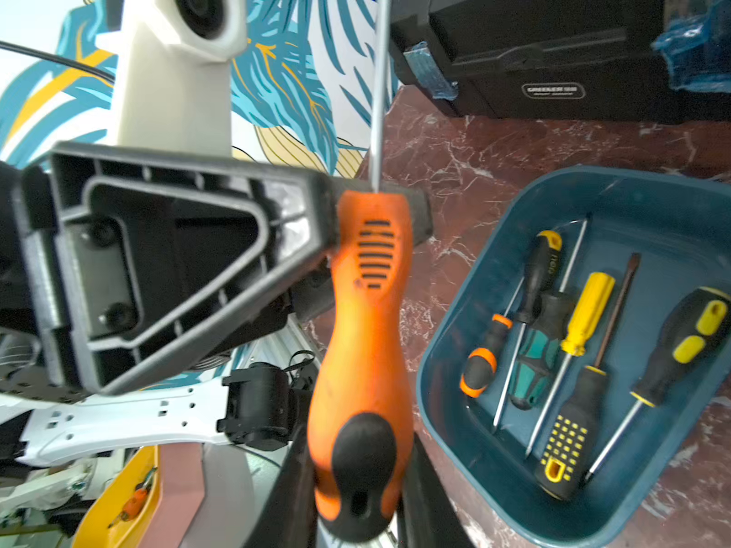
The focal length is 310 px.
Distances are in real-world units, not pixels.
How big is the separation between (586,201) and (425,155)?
0.27m

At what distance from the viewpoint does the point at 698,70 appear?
197 mm

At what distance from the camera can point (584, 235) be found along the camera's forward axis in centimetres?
28.5

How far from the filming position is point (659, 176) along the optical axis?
0.21 metres

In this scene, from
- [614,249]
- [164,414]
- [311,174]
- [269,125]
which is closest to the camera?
[311,174]

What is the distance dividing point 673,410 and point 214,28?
12.99 inches

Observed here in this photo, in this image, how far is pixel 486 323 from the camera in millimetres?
320

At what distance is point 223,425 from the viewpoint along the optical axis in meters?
0.34

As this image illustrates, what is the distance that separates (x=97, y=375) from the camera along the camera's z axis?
8.1 cm

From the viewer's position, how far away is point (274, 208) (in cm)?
6.5

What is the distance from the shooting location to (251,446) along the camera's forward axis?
0.36m

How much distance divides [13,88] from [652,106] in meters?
0.72

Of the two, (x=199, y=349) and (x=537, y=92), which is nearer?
(x=199, y=349)

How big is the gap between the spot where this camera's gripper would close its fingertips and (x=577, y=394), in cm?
22.2

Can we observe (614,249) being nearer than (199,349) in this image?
No

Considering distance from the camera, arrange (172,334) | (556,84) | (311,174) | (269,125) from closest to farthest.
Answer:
(311,174) → (172,334) → (556,84) → (269,125)

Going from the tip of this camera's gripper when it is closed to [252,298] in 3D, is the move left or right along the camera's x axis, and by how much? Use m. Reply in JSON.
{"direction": "left", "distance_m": 0.026}

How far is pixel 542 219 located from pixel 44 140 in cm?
65.1

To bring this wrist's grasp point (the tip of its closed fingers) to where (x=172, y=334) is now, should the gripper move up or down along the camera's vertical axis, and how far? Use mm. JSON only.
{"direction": "up", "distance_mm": 35}

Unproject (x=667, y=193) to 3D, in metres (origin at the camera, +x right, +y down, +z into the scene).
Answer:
(0.210, -0.052, 0.215)

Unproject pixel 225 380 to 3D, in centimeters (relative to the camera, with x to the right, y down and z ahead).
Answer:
(-16.9, 11.9, 37.0)

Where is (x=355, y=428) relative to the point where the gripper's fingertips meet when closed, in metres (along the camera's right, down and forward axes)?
(-0.002, -0.020, -0.032)

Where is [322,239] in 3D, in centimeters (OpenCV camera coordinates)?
(-0.8, -0.6, 6.0)

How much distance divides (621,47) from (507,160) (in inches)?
6.55

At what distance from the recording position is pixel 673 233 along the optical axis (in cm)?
23.8

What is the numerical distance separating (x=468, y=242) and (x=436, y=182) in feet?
0.39

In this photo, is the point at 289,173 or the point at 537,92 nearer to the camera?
the point at 289,173
